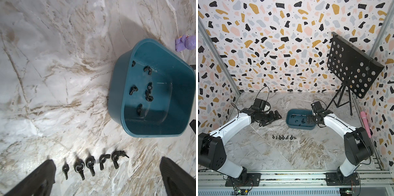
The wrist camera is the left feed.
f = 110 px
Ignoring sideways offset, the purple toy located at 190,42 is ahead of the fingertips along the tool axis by 26.8 cm.
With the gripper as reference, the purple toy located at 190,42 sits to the right.
